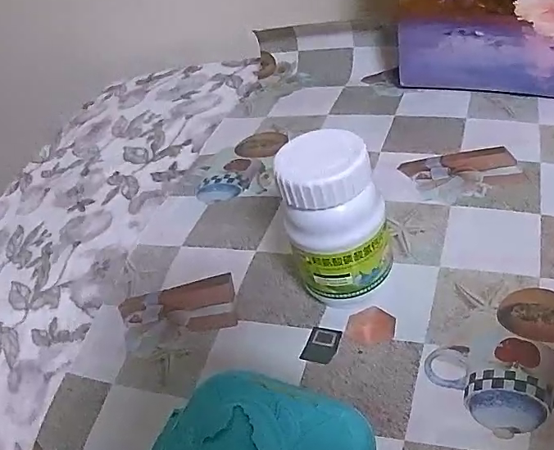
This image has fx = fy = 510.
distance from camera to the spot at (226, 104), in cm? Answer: 56.8 cm
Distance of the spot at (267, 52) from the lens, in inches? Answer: 23.3 in
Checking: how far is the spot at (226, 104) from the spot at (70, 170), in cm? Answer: 20.0 cm
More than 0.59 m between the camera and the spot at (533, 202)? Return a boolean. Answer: false
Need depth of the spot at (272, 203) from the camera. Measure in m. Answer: 0.407 m
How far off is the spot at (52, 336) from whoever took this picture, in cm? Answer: 37.6 cm
